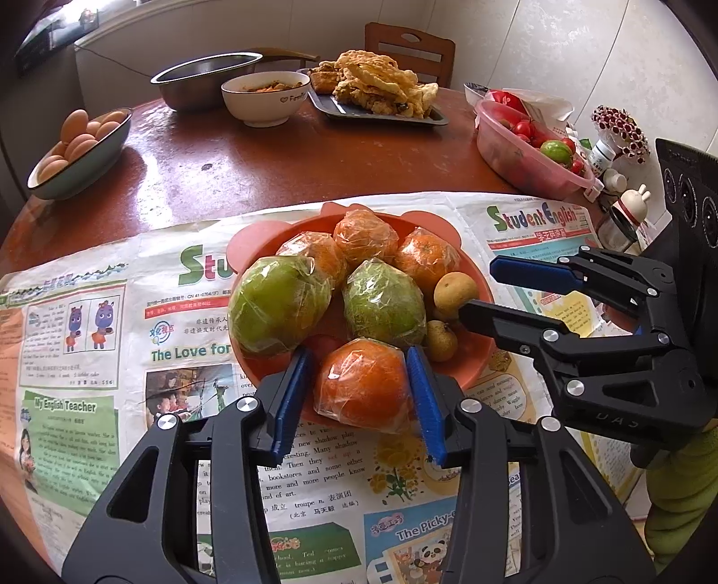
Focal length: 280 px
Query: How do the orange-red plate near (251, 243) and the white bowl near (265, 99) compare, which is closer to the camera?
Result: The orange-red plate
Query: The white bowl near (265, 99) to the orange-red plate near (251, 243), how far? A rough figure will do. Don't use digits.
Result: Two hundred five millimetres
Query: What distance is the steel basin near (207, 86) from the camera at? A rough figure will do. Don't use digits.
Result: Two hundred sixty-four millimetres
Query: How far into the scene is pixel (185, 323), counting from the camera? A rough figure will do. Don't use digits.
Result: One hundred forty-six millimetres
Query: Out of pixel (501, 438) and pixel (149, 218), which one is the farther away?
Result: Pixel (149, 218)
Query: Does the camera see pixel (387, 117) from a shorter distance than pixel (286, 318)? Reply YES or NO.
Result: NO
